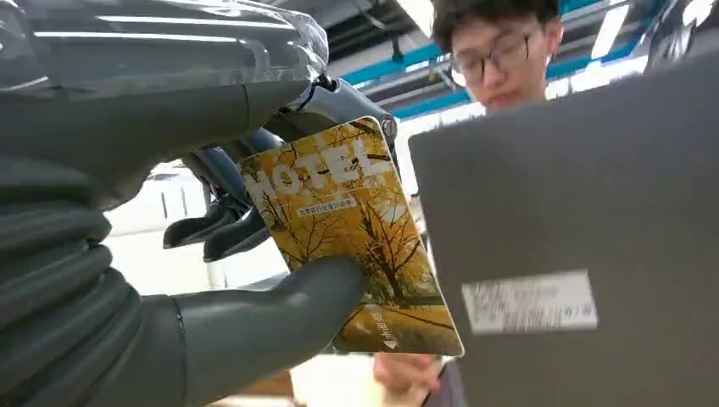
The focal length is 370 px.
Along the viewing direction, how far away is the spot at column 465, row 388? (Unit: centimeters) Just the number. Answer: 24.2
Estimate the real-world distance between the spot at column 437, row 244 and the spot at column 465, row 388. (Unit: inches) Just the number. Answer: 4.0
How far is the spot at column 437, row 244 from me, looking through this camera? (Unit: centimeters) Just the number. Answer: 22.7
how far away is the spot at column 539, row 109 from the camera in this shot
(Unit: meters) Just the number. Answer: 0.193
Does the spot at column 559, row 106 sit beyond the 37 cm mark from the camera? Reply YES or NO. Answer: NO
